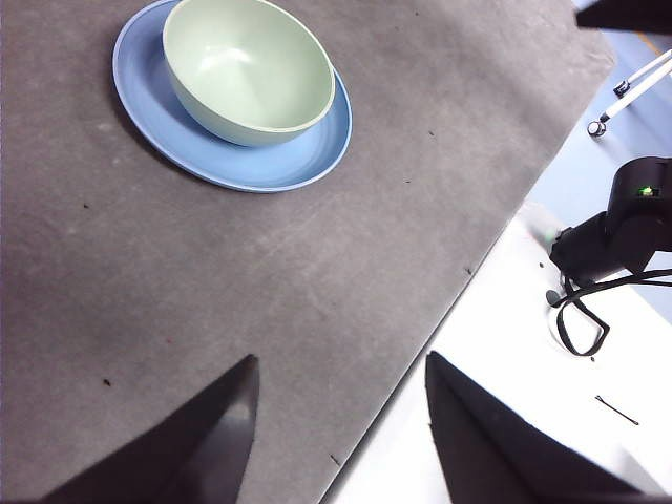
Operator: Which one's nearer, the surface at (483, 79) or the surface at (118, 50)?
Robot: That's the surface at (118, 50).
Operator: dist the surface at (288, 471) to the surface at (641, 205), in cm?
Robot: Roughly 36.9 centimetres.
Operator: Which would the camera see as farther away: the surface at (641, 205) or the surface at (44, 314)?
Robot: The surface at (641, 205) sits farther back.
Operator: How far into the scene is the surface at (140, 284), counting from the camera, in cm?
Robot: Around 32.6 centimetres.
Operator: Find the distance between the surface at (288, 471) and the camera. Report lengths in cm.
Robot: Close to 31.9 centimetres.
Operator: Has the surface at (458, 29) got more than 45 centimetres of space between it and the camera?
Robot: Yes.
